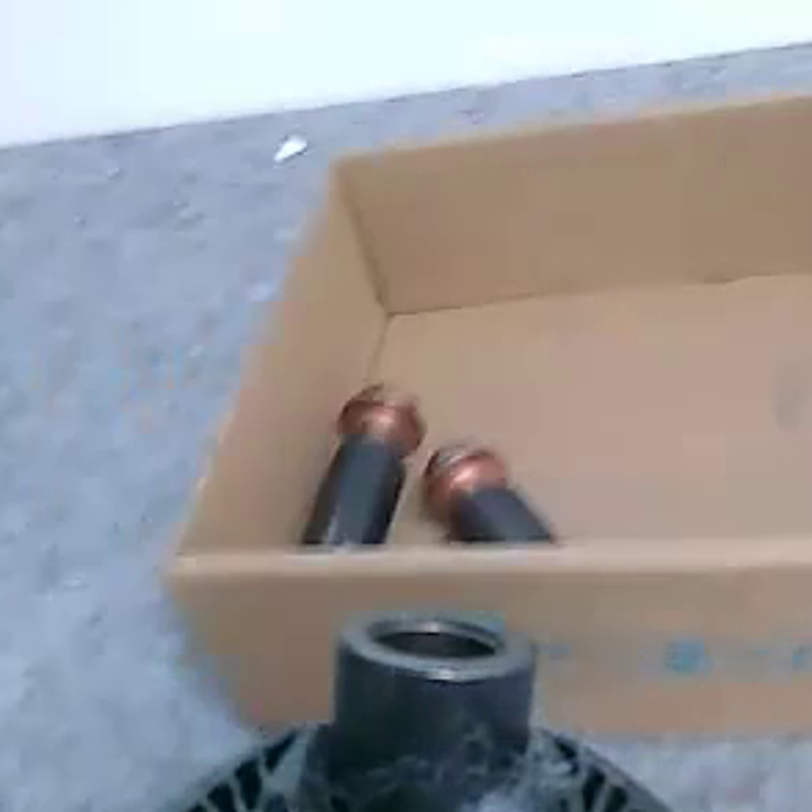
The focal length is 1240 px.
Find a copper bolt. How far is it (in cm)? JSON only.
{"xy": [379, 412], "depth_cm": 29.9}
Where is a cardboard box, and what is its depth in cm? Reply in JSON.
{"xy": [727, 327], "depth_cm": 32.1}
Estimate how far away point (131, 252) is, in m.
0.42
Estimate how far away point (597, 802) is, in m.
0.11
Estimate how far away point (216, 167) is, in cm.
45.1
